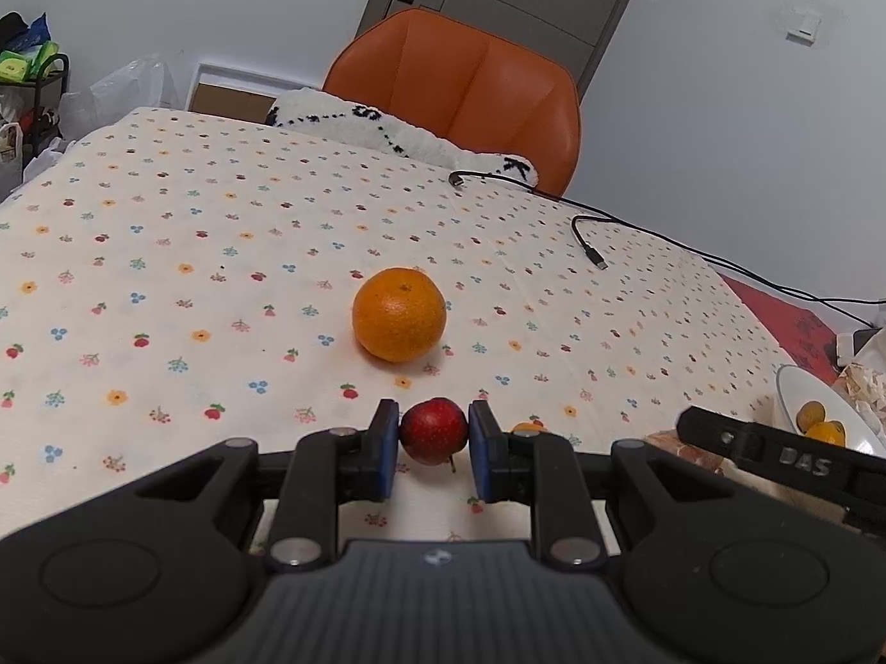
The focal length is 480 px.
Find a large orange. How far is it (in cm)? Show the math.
Location: (400, 314)
Opposite edges: (399, 267), (399, 362)
Span in the image = 362 − 267 = 95 px
Real span ≈ 4.2 cm
Distance = focal length × real span ÷ span in the image = 480 × 4.2 ÷ 95 = 21.2 cm
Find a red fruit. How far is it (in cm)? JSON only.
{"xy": [435, 430], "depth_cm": 13.8}
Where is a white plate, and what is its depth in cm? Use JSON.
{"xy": [798, 387], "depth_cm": 31.4}
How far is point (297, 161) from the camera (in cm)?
36.4
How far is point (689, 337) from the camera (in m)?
0.372
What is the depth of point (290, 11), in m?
1.307
